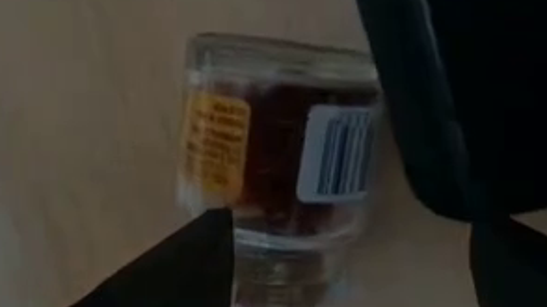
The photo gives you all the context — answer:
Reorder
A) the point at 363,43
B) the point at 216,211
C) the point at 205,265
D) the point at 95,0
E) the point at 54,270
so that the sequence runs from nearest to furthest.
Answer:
the point at 205,265 → the point at 216,211 → the point at 363,43 → the point at 95,0 → the point at 54,270

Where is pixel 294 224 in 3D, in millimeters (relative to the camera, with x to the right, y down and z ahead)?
(4, 13, 113)

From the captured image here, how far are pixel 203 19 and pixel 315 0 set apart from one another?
0.098ft

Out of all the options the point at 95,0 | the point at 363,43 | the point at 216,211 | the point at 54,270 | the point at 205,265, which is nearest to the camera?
the point at 205,265

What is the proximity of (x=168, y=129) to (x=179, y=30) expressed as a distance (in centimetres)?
2.6

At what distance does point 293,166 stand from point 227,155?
12 mm

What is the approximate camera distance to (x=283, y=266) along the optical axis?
0.117 meters

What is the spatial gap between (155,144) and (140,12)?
1.37 inches

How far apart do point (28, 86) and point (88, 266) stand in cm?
5.5

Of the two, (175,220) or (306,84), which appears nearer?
(306,84)

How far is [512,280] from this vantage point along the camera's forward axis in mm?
88

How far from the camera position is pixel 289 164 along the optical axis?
109 millimetres

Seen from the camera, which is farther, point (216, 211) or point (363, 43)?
point (363, 43)

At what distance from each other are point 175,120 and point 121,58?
0.023m

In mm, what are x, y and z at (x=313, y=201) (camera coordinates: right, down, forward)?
(7, 9, 112)

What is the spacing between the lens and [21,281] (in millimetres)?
190

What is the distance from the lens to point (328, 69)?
0.110m

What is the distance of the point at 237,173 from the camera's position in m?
0.111

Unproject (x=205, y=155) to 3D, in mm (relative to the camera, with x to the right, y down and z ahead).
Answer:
(-12, 0, 112)

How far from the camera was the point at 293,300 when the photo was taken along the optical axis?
0.121m

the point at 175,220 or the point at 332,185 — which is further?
the point at 175,220

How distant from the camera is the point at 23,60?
0.175 meters

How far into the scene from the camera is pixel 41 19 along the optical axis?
0.170 m
